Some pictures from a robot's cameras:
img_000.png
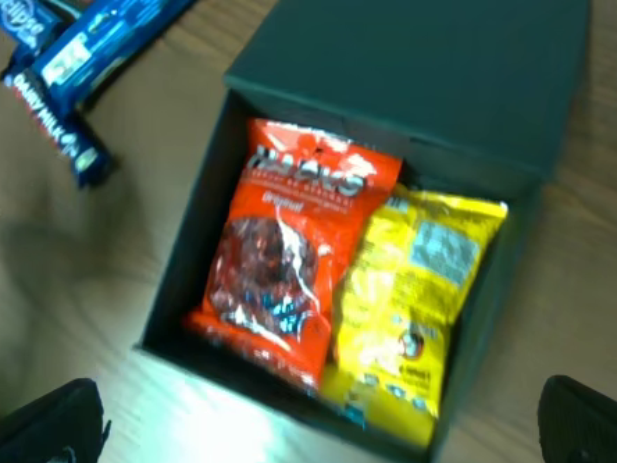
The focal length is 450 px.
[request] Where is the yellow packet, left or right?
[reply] right
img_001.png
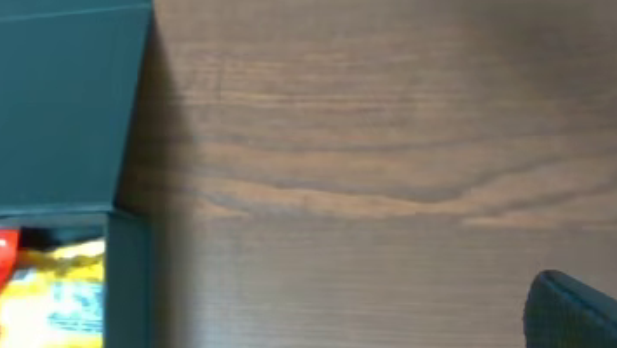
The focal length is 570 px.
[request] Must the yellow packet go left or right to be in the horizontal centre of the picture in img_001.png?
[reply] right
